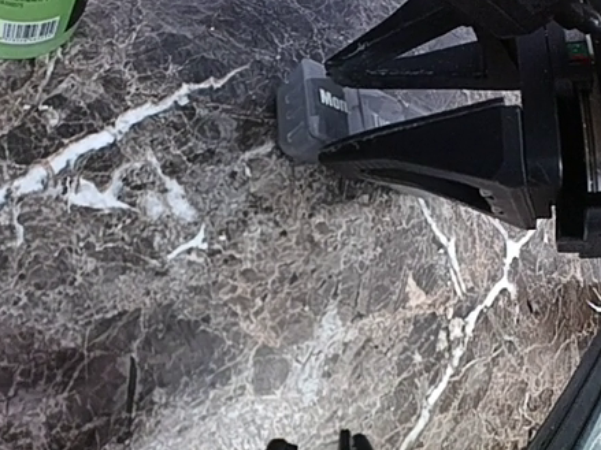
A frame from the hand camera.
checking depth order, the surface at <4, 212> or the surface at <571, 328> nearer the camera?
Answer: The surface at <4, 212>.
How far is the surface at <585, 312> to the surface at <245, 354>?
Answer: About 30.5 centimeters.
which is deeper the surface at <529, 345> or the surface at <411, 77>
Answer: The surface at <529, 345>.
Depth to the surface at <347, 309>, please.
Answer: About 18.5 centimeters.
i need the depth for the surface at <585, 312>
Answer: About 32.9 centimeters.
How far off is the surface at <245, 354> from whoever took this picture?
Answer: About 15.4 centimeters.
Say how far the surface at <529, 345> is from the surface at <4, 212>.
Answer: About 28.1 centimeters.
